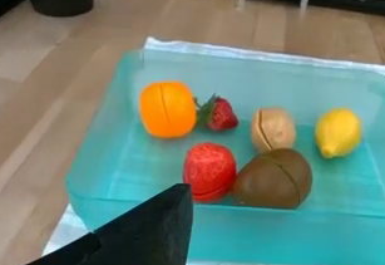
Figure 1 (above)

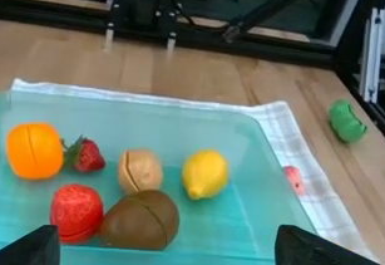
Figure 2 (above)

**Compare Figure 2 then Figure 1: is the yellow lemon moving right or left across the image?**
right

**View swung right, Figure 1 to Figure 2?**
yes

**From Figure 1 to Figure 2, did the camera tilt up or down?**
up

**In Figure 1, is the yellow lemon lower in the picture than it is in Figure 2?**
no

